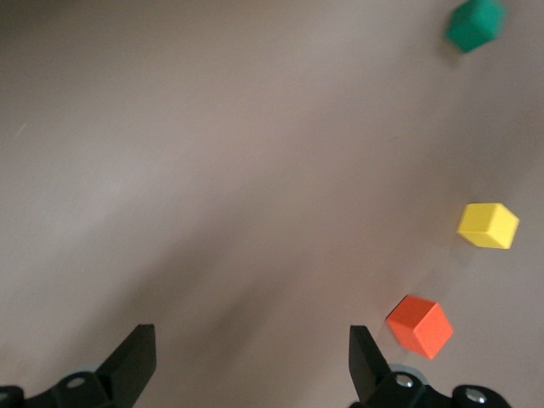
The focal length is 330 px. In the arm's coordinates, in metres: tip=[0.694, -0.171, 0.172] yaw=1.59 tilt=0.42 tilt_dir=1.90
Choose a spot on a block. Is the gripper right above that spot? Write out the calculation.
Block: at (488, 224)
Going straight down, the gripper lands at: (193, 276)
Gap right in the picture ~ 0.391 m
Gap up in the picture ~ 0.043 m
Picture right, in the arm's axes = (cos(yaw), sin(yaw)) = (cos(1.59), sin(1.59)) = (-0.019, 1.000)
Picture up, in the arm's axes = (-sin(yaw), cos(yaw)) = (-1.000, -0.019)
Move = gap right * picture right + gap up * picture up = 0.391 * (-0.019, 1.000) + 0.043 * (-1.000, -0.019) = (-0.050, 0.390) m
Target = tip + move = (0.694, -0.171) + (-0.050, 0.390) = (0.644, 0.219) m
Length of the move = sqrt((-0.050)**2 + 0.390**2) = 0.393 m
Lined up (within 0.02 m)? 0.393 >= 0.02, so no
